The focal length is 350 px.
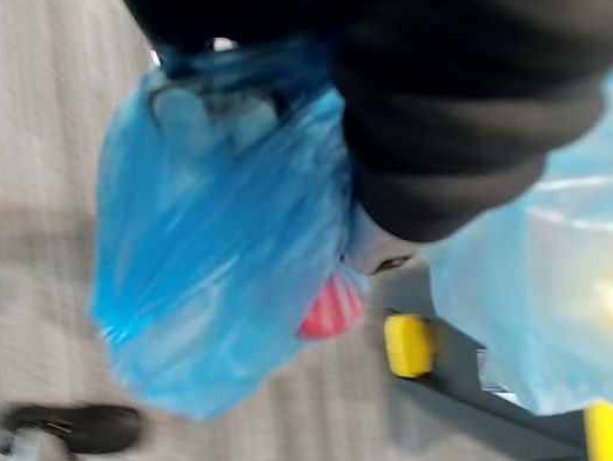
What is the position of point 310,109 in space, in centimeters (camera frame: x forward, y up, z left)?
(7.8, 2.6, -0.1)

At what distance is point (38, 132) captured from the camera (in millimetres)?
529

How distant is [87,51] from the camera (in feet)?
1.858

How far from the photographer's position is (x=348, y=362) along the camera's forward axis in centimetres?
72.3

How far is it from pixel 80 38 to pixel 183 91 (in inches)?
25.76

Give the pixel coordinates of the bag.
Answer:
(207, 256)

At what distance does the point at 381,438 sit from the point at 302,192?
0.825 metres

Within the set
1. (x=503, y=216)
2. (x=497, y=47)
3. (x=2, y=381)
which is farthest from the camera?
(x=2, y=381)

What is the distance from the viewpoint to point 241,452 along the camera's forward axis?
2.036ft

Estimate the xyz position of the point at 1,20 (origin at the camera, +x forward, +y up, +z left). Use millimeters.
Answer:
(526, 318, 463)

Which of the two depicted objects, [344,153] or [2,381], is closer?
[344,153]

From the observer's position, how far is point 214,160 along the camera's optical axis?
8.0 cm

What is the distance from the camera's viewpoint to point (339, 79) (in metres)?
0.061

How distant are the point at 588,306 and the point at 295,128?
0.113 meters

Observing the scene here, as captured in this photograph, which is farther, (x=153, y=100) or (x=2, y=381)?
(x=2, y=381)

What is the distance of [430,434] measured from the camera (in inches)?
32.56

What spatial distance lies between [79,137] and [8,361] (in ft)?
1.119

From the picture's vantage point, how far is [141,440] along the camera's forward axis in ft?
1.803
